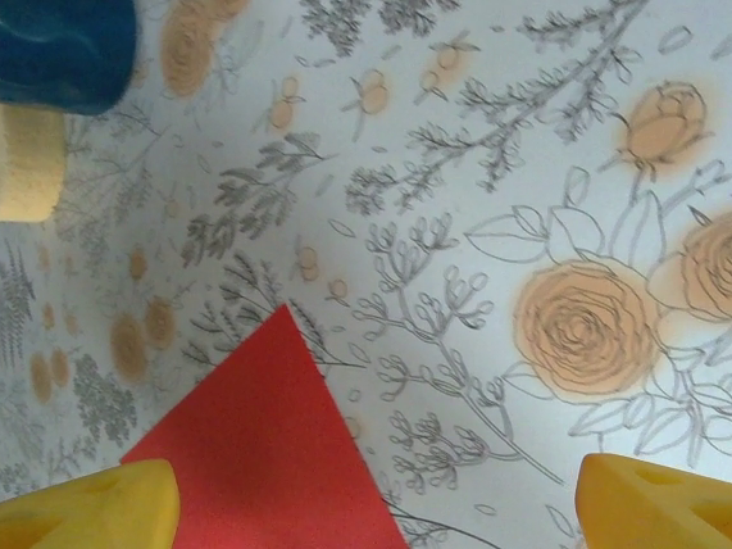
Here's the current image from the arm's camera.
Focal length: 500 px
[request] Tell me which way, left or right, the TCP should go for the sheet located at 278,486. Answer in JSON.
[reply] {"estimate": "left"}
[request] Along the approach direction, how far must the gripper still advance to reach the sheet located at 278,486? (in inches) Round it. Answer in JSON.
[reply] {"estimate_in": 4}
